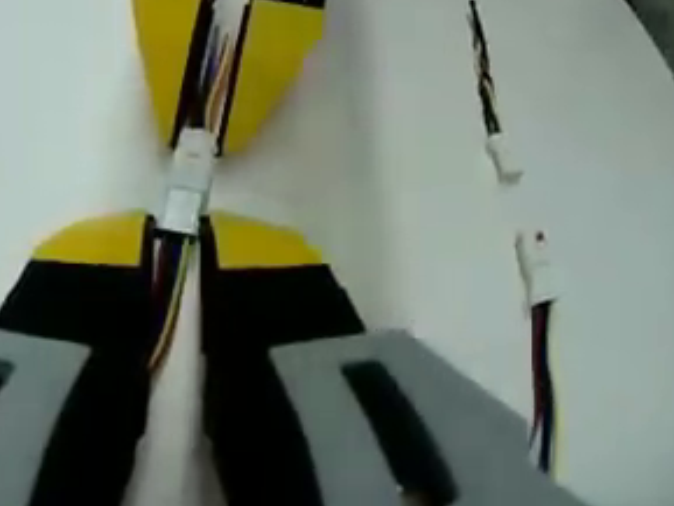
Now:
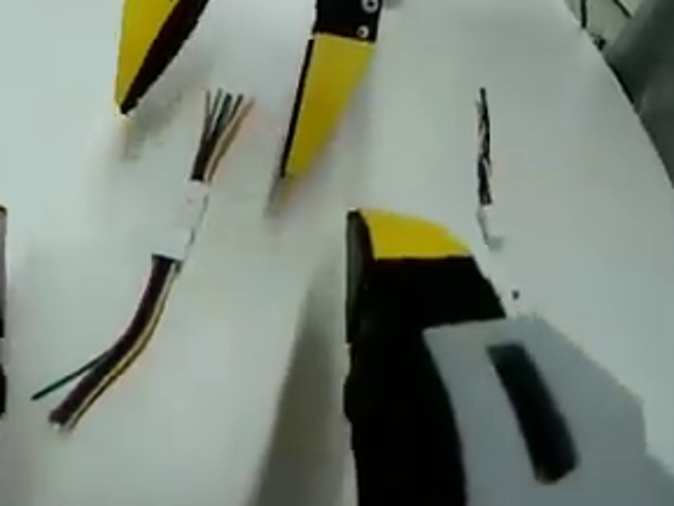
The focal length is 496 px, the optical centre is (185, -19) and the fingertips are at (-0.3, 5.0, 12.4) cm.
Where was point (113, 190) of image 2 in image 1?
[114, 160]
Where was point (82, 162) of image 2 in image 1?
[83, 134]
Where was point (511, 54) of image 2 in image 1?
out of view
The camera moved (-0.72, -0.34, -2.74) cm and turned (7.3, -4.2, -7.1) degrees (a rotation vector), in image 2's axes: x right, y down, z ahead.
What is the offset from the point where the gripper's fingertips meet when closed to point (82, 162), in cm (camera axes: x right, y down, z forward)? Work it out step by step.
Match in image 1: (83, 134)
Lens distortion: too large to triangulate
Depth ~ 18.7 cm
Right of the camera ~ -4.1 cm
Down from the camera ~ 7.2 cm
Offset = (right, down, depth) - fingertips = (-4.1, 7.2, 18.7) - (-0.3, 5.0, 12.4) = (-3.8, 2.2, 6.3) cm
Is that point where the fingertips would close? no
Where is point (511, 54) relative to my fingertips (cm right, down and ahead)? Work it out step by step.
Match in image 1: out of view, so can't triangulate
Depth ~ 26.0 cm
Right of the camera ~ 20.5 cm
Down from the camera ~ 4.6 cm
Offset = (right, down, depth) - fingertips = (20.5, 4.6, 26.0) - (-0.3, 5.0, 12.4) = (20.8, -0.4, 13.6) cm
Is that point where the fingertips would close? no
